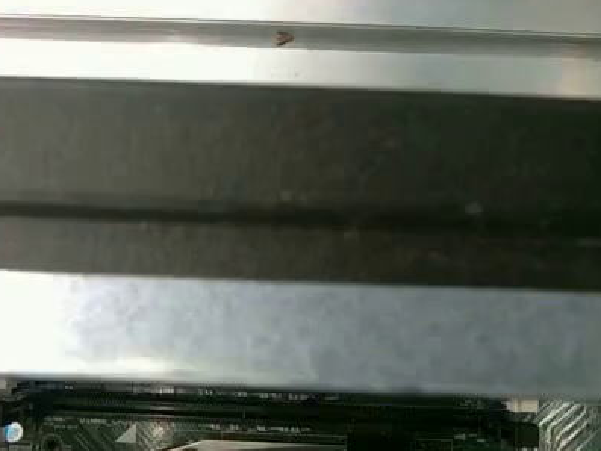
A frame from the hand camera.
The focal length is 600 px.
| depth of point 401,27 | 21.6 cm |
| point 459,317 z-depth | 3.7 cm |
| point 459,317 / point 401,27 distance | 19.8 cm |
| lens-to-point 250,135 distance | 3.7 cm |
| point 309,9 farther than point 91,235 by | 18.0 cm |
